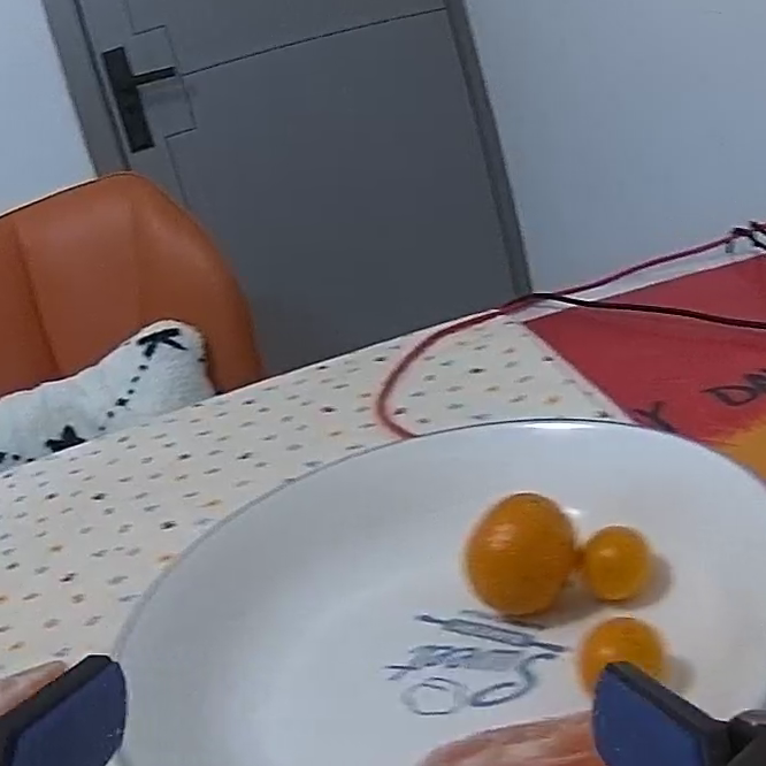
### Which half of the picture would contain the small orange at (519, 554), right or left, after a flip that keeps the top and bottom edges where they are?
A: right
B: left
B

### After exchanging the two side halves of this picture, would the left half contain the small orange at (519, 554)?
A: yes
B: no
A

